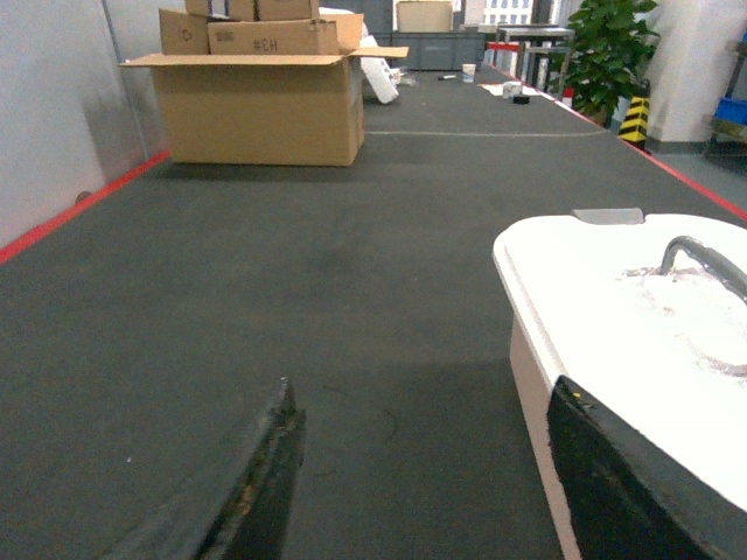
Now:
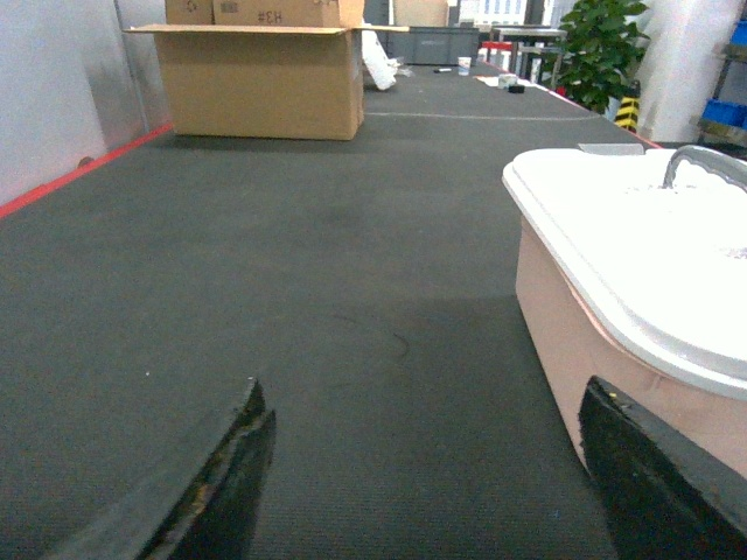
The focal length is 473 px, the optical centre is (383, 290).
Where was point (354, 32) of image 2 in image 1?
[351, 58]
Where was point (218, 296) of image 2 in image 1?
[206, 363]
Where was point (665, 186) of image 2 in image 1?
[663, 271]
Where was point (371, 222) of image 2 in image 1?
[366, 267]
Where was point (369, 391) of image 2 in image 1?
[354, 482]
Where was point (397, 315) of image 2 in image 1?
[387, 385]
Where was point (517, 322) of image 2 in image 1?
[511, 393]
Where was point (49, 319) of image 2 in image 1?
[34, 392]
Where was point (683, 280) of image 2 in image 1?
[674, 419]
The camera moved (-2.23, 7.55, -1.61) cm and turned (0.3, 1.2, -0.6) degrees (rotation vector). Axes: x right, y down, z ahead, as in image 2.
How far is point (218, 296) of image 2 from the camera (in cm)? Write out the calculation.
In image 1: (206, 363)
Lens distortion: small
With the camera's turn undone = (206, 363) rotated by (-0.3, -1.2, 0.6) degrees = (194, 364)
Disparity in y = 364 - 296 = 68 px
Pixels from centre = 364 - 290 = 74 px
Depth = (focal length * move down - pixels from centre * move ahead) / disparity = (473 * 7.55 - 74 * (-1.61)) / 68 = (3571.15 - (-119.14)) / 68 = 3690.29 / 68 = 54.3 cm
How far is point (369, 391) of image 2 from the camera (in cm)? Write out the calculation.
In image 1: (354, 482)
Lens distortion: small
With the camera's turn undone = (354, 482) rotated by (-0.3, -1.2, 0.6) degrees = (342, 485)
Disparity in y = 485 - 391 = 94 px
Pixels from centre = 485 - 290 = 195 px
Depth = (focal length * move down - pixels from centre * move ahead) / disparity = (473 * 7.55 - 195 * (-1.61)) / 94 = (3571.15 - (-313.95)) / 94 = 3885.1 / 94 = 41.3 cm
